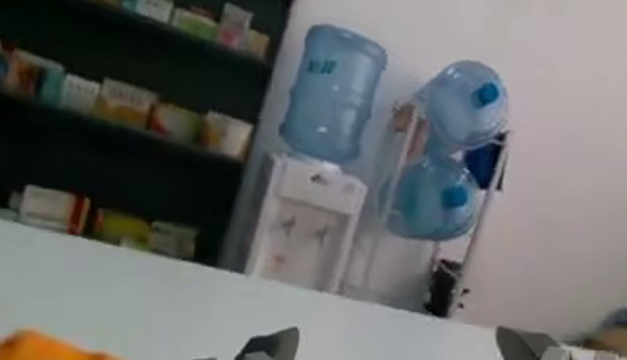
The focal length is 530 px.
What's the distance from my viewpoint to the surface at <166, 150>?
1) 1.8 m 2) 0.8 m 3) 1.2 m 4) 0.5 m
-> 1) 1.8 m
Calculate the distance from the surface at <571, 179> to the surface at <476, 95>.
1) 0.4 m 2) 0.9 m
-> 2) 0.9 m
How much distance separates the camera from the surface at <476, 95>?
1) 1.5 m 2) 0.8 m 3) 0.2 m 4) 0.4 m
-> 1) 1.5 m
Between the surface at <36, 130> and the surface at <571, 179>, which is further from where the shot was taken?
1) the surface at <571, 179> 2) the surface at <36, 130>
-> 1) the surface at <571, 179>
Which one is less deep in the scene, the surface at <327, 129> or the surface at <576, 325>?
1) the surface at <327, 129> 2) the surface at <576, 325>
-> 1) the surface at <327, 129>
distance the surface at <576, 325> and the surface at <327, 129>
1) 0.2 m 2) 1.5 m 3) 0.4 m 4) 0.8 m
-> 2) 1.5 m
